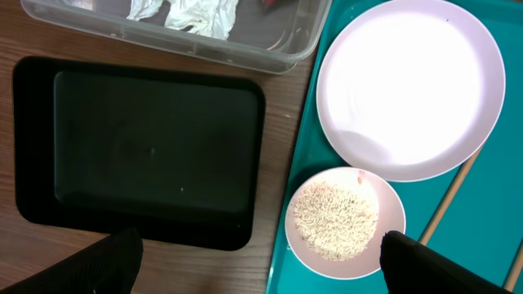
the black tray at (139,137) side-to-side offset from the gripper axis (m) = left by 0.15
closer to TCP (the round pale plate at (411,90)/the rice) = rice
fingertip plane to the black tray (m) = 0.22
side offset from the fingertips to the white tissue at (204,16) (m) = left by 0.06
required vertical TCP shift to the white tissue at (204,16), wrist frame (m) = up by 0.07
